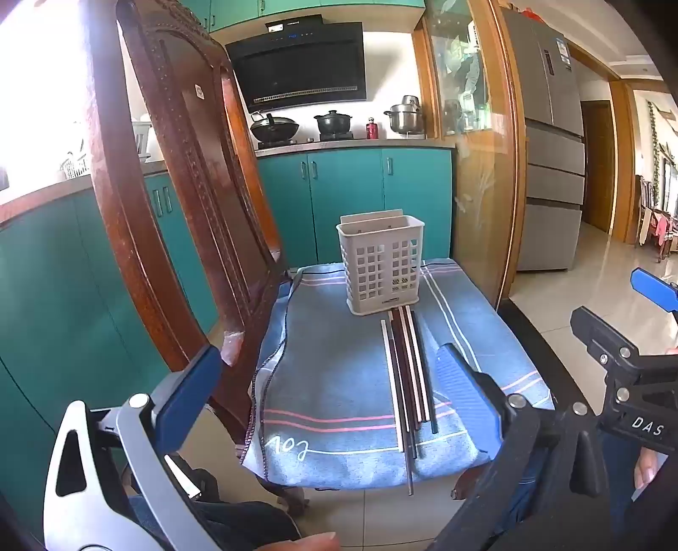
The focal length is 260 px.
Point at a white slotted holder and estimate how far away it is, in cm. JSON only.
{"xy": [381, 263], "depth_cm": 43.1}
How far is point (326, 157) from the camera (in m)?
1.359
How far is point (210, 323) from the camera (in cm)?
108.8
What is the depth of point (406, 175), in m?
1.368
